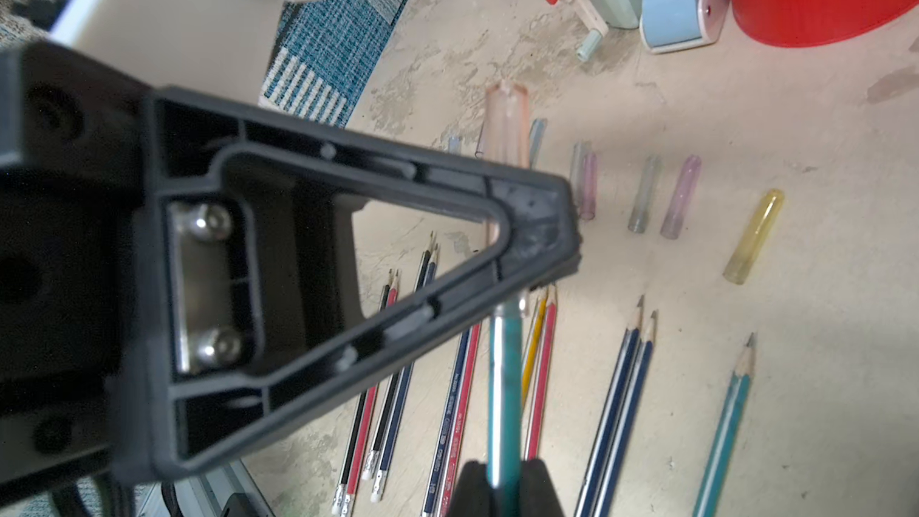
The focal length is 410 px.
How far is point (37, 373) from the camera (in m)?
0.07
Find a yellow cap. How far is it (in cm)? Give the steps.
Location: (754, 237)
Edge pixels: (730, 283), (777, 189)
Apparent size = √((777 − 730)² + (283 − 189)²) = 105 px
Real size ≈ 5.1 cm
Distance from the camera = focal length × real size ÷ apparent size = 410 × 5.1 ÷ 105 = 19.9 cm
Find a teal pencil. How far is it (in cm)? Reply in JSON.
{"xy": [505, 377], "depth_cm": 8.5}
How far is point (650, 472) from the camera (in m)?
0.20
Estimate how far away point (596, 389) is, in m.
0.23
